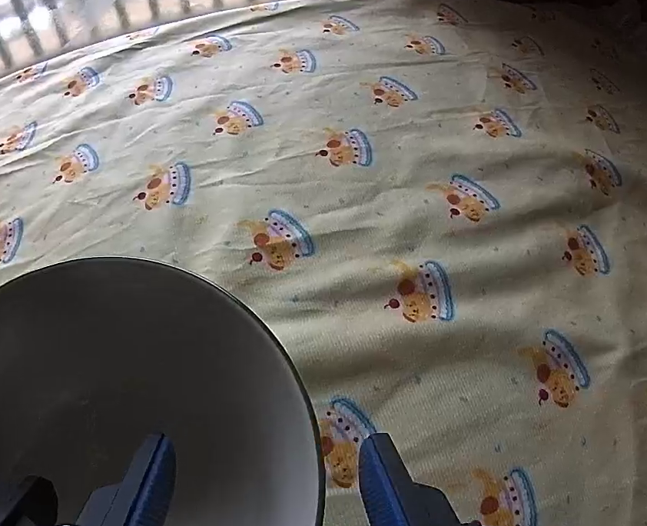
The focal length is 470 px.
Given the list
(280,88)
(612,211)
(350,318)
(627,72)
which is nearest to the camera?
(350,318)

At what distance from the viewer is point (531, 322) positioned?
231 mm

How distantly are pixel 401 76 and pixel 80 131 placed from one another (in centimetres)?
24.9

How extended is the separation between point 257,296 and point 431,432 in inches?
4.20

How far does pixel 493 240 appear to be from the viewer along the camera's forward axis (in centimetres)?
25.9

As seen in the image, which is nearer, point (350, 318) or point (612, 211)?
point (350, 318)

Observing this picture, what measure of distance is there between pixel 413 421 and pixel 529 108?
10.53 inches

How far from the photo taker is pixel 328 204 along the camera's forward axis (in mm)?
272

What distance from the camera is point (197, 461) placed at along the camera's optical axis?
0.130 metres

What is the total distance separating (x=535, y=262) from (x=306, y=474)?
8.12 inches

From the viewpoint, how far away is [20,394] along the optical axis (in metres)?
0.125

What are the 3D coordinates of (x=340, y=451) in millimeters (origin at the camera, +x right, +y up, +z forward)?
(9, -81, 194)

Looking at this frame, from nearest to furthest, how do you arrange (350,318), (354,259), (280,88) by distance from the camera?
1. (350,318)
2. (354,259)
3. (280,88)

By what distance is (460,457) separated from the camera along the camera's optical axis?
192 mm

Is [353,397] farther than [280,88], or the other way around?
[280,88]

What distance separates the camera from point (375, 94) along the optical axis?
338 millimetres

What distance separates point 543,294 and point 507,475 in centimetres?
10.1

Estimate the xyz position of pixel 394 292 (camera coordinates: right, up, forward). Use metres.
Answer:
(0.036, -0.014, 0.239)

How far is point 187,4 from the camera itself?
56.3 cm

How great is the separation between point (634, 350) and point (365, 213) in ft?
0.573

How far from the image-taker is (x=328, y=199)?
0.275 m

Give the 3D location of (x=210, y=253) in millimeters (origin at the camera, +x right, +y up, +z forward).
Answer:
(-60, 6, 249)

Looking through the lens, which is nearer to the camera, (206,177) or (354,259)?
(354,259)
